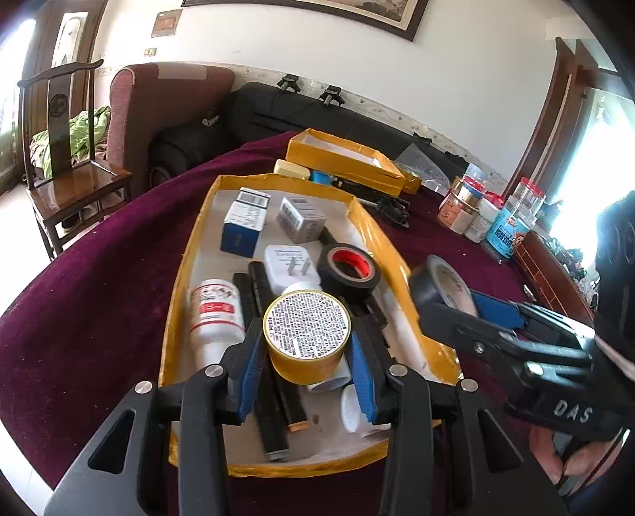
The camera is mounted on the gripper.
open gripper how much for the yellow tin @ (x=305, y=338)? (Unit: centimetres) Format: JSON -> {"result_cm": 3.9}
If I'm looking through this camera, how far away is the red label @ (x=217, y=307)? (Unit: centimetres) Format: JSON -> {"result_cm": 14.0}
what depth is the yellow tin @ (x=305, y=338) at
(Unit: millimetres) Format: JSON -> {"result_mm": 102}
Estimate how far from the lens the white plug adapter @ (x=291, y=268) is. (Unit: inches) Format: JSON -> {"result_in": 8.0}
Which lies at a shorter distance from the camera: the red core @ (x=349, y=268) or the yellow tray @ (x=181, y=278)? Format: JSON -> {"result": "yellow tray"}
